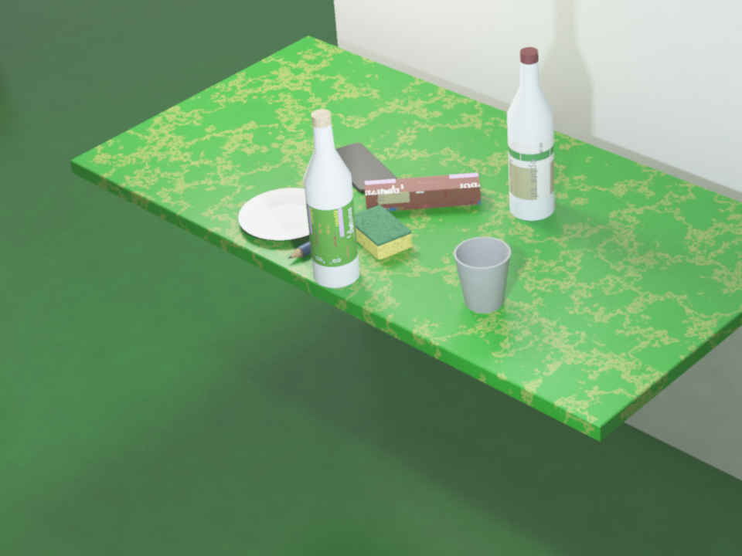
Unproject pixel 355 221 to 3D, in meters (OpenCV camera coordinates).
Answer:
(-0.025, -0.095, 2.952)

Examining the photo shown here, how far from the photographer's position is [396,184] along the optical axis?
3.032m

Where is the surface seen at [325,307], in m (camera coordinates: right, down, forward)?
(-0.103, 0.068, 4.014)

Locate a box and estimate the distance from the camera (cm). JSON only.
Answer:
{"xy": [423, 192], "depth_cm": 301.2}

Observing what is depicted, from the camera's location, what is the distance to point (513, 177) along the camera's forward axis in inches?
116.12

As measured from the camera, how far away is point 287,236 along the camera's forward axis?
9.725 feet

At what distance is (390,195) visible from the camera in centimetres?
301.4

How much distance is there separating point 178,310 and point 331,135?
1403 millimetres

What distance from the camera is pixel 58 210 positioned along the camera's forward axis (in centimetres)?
444.2

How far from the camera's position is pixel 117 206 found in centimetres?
443.8

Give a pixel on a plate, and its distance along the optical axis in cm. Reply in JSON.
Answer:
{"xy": [276, 215], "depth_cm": 304.0}

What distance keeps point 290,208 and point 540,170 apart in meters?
0.446

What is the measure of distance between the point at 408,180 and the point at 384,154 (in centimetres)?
16.3

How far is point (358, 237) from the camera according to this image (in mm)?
2949

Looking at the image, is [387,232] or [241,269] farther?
[241,269]

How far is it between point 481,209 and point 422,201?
102 mm

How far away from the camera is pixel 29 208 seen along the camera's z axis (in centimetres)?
445.7

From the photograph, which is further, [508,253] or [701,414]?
[701,414]

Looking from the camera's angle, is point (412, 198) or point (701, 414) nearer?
point (412, 198)
